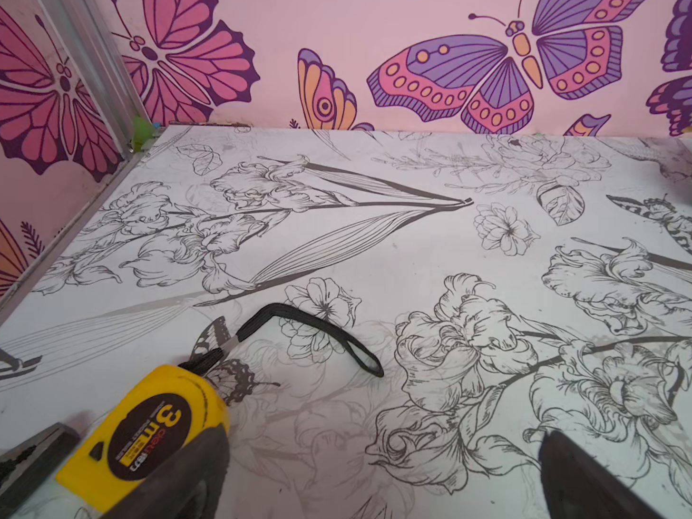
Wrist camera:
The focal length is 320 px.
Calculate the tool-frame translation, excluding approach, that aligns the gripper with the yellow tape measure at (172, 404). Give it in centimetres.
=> Left: 10 cm, down: 4 cm
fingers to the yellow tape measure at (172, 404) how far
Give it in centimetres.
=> Around 12 cm
